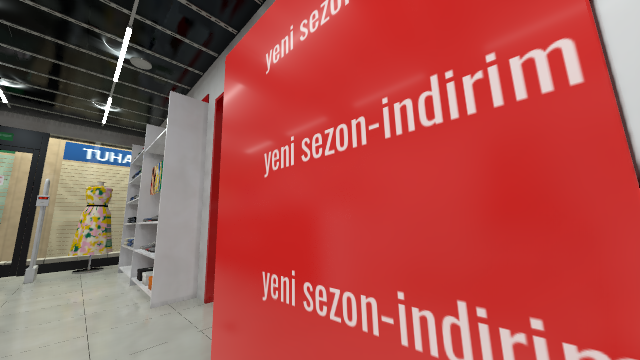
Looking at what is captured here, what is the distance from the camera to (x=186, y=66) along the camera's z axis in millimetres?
2870

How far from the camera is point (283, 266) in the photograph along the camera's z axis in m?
0.35

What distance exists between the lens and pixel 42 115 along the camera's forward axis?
13.263 feet

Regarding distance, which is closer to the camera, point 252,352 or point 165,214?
point 252,352

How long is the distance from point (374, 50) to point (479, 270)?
0.818 ft

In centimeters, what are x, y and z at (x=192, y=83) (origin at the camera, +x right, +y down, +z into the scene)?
(-178.8, -135.3, 323.5)

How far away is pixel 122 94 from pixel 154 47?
4.773ft

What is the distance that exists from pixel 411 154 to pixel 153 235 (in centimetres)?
390.3

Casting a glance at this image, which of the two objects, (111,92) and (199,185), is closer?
(199,185)

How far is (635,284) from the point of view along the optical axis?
130 mm

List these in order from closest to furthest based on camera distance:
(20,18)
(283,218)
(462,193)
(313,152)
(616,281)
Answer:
1. (616,281)
2. (462,193)
3. (313,152)
4. (283,218)
5. (20,18)

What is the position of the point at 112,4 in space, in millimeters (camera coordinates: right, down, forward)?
(-1836, -1553, 2041)

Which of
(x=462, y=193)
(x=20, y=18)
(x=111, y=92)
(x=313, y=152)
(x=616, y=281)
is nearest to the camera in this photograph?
(x=616, y=281)

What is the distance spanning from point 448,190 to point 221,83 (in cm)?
288.3

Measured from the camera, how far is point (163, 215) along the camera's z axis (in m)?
2.31

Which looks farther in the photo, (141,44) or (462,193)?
(141,44)

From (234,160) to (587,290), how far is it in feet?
1.67

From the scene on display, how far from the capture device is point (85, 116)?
4118 millimetres

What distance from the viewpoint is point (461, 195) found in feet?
0.64

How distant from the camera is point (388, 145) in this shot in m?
0.25

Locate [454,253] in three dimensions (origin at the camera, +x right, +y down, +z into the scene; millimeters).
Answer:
(113, 62, 193)

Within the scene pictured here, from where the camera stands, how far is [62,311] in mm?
2123

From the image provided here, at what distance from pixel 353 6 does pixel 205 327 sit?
2.13m
